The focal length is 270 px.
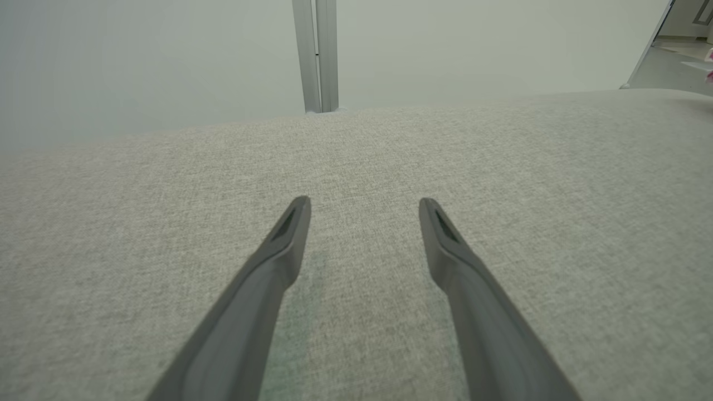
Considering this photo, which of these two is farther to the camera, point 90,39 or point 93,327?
point 90,39

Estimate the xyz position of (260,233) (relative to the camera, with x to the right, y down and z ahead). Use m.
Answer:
(-0.045, 0.020, 0.127)

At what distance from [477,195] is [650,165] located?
140 millimetres

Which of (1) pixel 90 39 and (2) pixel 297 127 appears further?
(1) pixel 90 39

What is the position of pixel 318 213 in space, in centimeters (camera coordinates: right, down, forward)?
(-1.9, 1.1, 13.8)

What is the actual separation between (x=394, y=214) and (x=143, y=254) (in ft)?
0.38

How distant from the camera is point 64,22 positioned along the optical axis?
383 mm

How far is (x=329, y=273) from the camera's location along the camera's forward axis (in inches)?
4.34

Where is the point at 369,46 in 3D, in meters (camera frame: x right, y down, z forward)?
(0.024, -0.292, 0.544)

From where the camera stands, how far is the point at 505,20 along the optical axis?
0.59 meters

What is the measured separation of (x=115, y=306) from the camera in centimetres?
9.8

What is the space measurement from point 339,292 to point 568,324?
0.08m

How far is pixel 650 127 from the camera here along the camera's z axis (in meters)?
0.23

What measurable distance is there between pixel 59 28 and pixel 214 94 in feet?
0.77

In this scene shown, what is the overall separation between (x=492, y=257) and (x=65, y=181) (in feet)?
0.81

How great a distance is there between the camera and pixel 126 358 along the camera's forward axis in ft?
0.28

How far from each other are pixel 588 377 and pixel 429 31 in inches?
24.52

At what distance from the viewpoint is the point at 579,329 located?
0.09m

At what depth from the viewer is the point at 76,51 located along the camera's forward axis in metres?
0.41

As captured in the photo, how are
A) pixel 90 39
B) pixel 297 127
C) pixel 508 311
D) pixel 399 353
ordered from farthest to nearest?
1. pixel 90 39
2. pixel 297 127
3. pixel 399 353
4. pixel 508 311

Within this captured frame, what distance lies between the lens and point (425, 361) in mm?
85

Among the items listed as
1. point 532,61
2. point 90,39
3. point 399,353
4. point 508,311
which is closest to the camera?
point 508,311
